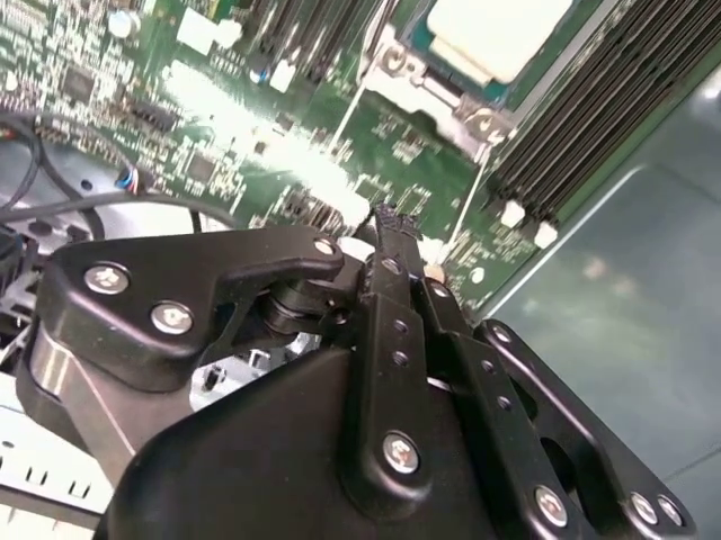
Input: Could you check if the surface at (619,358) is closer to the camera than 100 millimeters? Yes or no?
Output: no
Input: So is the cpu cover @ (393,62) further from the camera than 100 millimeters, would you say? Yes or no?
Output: yes
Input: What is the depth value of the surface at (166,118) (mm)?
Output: 194
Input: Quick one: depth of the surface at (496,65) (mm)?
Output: 174
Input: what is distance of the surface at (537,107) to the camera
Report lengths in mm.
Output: 188
